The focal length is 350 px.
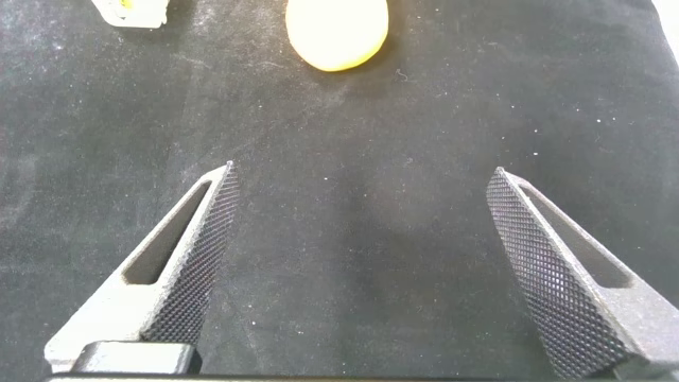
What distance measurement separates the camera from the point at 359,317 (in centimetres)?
28.4

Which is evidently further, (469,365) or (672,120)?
(672,120)

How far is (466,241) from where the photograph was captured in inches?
11.50

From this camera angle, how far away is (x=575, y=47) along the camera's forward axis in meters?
0.319

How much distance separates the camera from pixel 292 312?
0.932 ft

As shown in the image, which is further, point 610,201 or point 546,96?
point 546,96

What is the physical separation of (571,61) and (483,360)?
27.8 centimetres

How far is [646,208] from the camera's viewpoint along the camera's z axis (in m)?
0.284

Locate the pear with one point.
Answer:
(338, 31)

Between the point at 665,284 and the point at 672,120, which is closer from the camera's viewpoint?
the point at 665,284

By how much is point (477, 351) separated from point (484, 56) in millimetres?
262

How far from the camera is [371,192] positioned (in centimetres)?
30.4

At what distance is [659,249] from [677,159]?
3.10 inches

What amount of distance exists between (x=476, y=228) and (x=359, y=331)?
0.431 ft

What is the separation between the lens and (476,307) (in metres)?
0.282

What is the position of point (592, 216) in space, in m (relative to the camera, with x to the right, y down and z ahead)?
(0.215, 0.019, 0.286)

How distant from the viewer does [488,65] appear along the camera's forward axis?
323 mm

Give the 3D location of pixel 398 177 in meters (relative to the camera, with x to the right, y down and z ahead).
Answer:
(0.054, -0.015, 0.306)
